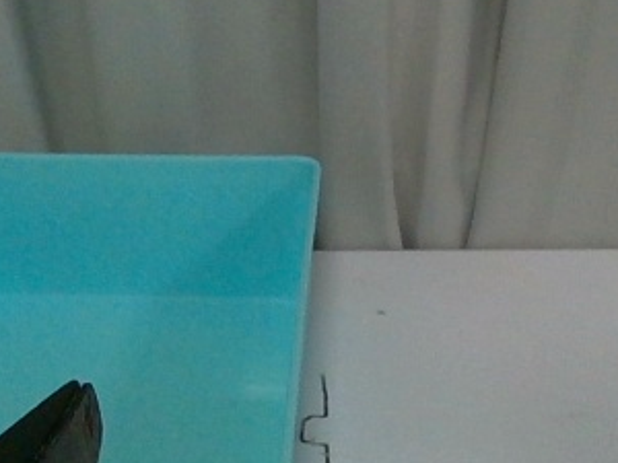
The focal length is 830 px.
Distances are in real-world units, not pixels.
The spot at pixel column 526, row 85 and the spot at pixel column 186, row 93 sit about 21.2 centimetres from each other.
The scene depth at the spot at pixel column 359, row 361 is 50.0 centimetres.
The camera's distance to the spot at pixel column 526, row 85 comes out to 50.7 centimetres.
Measured in 3D, the distance from the spot at pixel column 110, row 31 to the spot at pixel column 159, row 387 is 21.1 centimetres.
The picture puts the spot at pixel column 316, row 196 at a depth of 46.6 centimetres.
Between the spot at pixel column 316, row 196 and the spot at pixel column 359, row 361, the distance is 10.7 centimetres.
